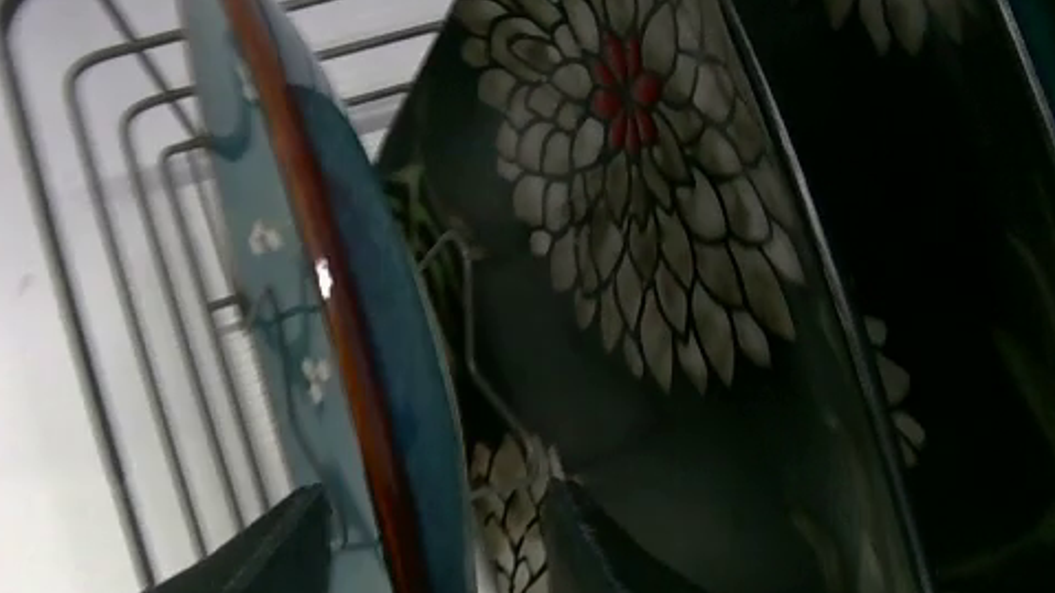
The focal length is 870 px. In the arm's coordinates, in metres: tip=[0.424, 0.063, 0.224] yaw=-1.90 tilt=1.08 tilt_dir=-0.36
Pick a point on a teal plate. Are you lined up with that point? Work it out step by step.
Teal plate: pixel (335, 340)
Spot straight below the gripper: (436, 502)
Error right in the image ≈ -0.015 m
Error up in the image ≈ 0.019 m
Image right, in the arm's axes = (cos(yaw), sin(yaw)) = (cos(-1.90), sin(-1.90)) = (-0.323, -0.946)
Image up, in the arm's axes = (-sin(yaw), cos(yaw)) = (0.946, -0.323)
Move = error right × image right + error up × image up = -0.015 × (-0.323, -0.946) + 0.019 × (0.946, -0.323) = (0.023, 0.008) m
Target = tip + move = (0.424, 0.063) + (0.023, 0.008) = (0.447, 0.071) m
Length of the move = √(0.023² + 0.008²) = 0.024 m
Lined up (within 0.02 m)? 0.024 ≥ 0.02, so no
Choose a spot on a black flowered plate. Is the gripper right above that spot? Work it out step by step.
Black flowered plate: pixel (639, 142)
Spot straight below the gripper: (436, 502)
Error right in the image ≈ 0.046 m
Error up in the image ≈ 0.084 m
Image right, in the arm's axes = (cos(yaw), sin(yaw)) = (cos(-1.90), sin(-1.90)) = (-0.323, -0.946)
Image up, in the arm's axes = (-sin(yaw), cos(yaw)) = (0.946, -0.323)
Move = error right × image right + error up × image up = 0.046 × (-0.323, -0.946) + 0.084 × (0.946, -0.323) = (0.065, -0.071) m
Target = tip + move = (0.424, 0.063) + (0.065, -0.071) = (0.489, -0.008) m
Length of the move = √(0.065² + (-0.071)²) = 0.096 m
Lined up (within 0.02 m)? 0.096 ≥ 0.02, so no
